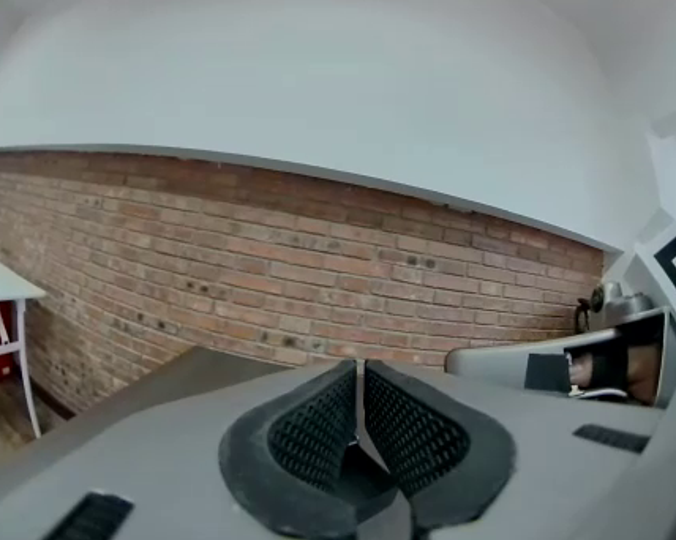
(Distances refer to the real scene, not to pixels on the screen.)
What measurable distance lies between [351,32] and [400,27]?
8.53 inches

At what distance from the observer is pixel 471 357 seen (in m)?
0.12

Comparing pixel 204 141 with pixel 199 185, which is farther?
pixel 199 185

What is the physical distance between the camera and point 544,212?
69.5cm

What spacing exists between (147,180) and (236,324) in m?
0.68

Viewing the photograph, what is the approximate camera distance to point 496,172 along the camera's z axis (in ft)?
2.25

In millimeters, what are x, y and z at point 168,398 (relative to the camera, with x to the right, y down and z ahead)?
(-395, 306, 471)

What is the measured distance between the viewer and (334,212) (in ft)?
2.67

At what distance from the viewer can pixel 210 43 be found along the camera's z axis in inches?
25.32

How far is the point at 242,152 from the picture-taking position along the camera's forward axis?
2.192 ft

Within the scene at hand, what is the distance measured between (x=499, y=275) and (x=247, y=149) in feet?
3.40

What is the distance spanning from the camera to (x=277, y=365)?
81.0 cm

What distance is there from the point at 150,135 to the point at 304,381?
1009 mm

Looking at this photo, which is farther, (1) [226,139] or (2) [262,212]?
(2) [262,212]

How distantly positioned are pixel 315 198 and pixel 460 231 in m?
0.56

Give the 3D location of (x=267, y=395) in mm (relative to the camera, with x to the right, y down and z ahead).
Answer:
(-23, 42, 74)

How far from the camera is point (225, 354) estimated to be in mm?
799

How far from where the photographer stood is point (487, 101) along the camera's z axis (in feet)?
2.22

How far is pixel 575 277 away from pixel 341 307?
1.14 metres

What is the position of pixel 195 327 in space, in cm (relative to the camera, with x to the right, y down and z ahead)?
(-51.9, 21.7, 80.6)

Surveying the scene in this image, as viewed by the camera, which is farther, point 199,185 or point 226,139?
point 199,185
